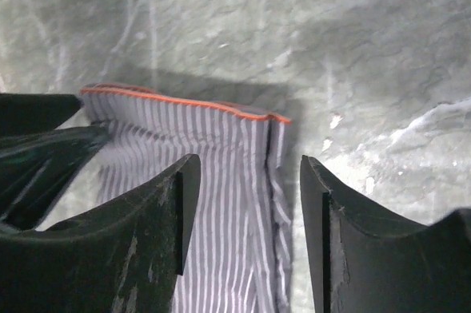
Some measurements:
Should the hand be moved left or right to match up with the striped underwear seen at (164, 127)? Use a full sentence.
The striped underwear seen at (164, 127) is positioned to the gripper's left.
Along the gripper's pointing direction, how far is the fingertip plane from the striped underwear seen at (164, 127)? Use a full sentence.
The axial distance from the jaws to the striped underwear seen at (164, 127) is 6.4 centimeters.
